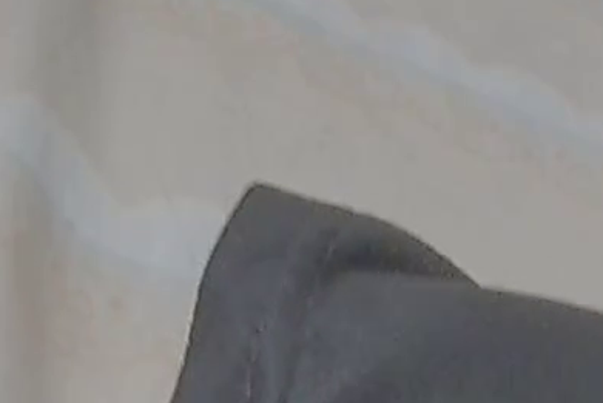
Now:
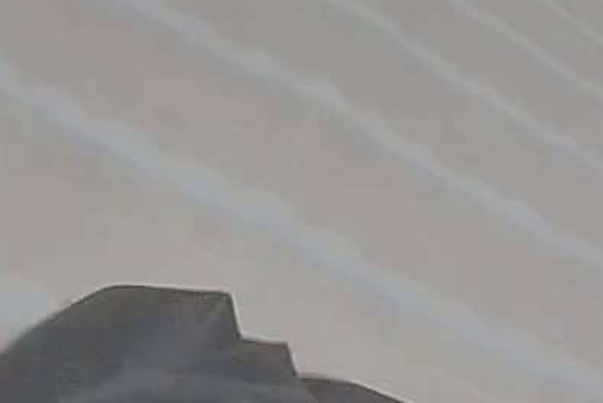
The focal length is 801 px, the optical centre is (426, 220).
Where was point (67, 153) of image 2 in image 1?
out of view
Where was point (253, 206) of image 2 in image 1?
out of view
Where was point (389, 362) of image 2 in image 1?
out of view
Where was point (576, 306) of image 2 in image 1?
out of view
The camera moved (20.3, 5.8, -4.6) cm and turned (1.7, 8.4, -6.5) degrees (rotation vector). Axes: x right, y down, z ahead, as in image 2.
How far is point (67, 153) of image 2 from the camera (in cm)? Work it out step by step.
Match in image 1: out of view, so can't triangulate
Estimated depth ≈ 25.5 cm
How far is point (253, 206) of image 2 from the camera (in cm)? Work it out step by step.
Match in image 1: out of view, so can't triangulate
Estimated depth ≈ 28.8 cm
